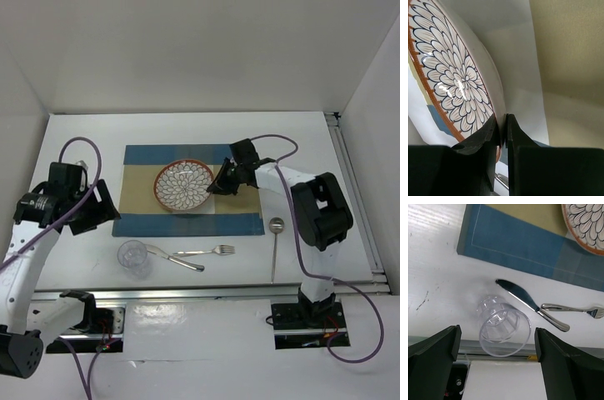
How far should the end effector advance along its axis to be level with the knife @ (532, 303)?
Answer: 16.0 cm
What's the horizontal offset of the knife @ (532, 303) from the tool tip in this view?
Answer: right: 6.5 cm
